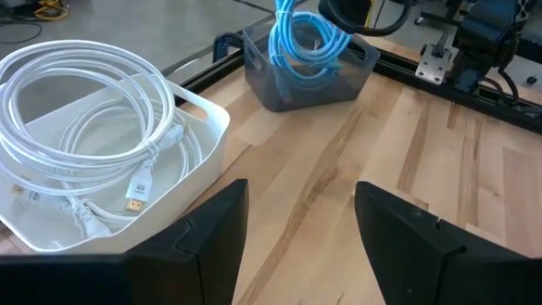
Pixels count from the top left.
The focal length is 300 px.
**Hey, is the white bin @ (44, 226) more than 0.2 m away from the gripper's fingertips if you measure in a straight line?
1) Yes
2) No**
1

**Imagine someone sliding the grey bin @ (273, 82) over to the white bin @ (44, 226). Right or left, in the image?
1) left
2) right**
1

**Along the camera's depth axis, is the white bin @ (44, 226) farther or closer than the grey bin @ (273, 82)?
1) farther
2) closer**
2

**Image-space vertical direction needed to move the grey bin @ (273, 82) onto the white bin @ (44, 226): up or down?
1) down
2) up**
1

